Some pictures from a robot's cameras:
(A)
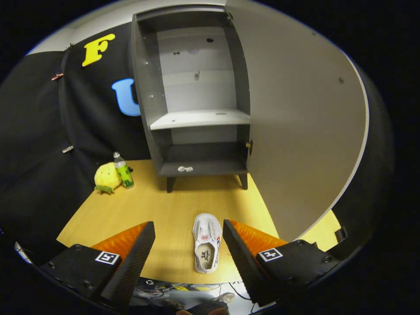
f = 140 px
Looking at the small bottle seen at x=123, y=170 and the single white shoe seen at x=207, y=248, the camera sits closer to the single white shoe.
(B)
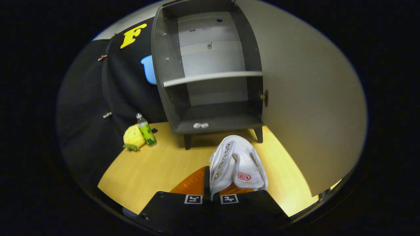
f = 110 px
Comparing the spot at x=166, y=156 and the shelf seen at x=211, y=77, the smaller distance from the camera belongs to the shelf seen at x=211, y=77.
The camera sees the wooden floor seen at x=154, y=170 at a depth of 35cm.
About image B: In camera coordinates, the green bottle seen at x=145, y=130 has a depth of 46cm.
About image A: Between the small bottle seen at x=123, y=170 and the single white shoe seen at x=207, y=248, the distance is 51cm.
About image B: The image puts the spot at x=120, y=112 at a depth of 66cm.
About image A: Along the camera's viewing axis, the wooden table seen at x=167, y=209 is 48cm out.
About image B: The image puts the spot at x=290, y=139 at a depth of 20cm.
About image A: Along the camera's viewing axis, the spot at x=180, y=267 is 26cm out.
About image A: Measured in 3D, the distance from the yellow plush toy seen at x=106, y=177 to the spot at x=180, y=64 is 72cm.
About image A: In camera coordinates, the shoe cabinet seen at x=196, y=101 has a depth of 64cm.
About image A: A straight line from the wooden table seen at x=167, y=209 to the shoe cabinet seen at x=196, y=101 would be 57cm long.
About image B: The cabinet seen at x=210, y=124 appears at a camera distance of 40cm.
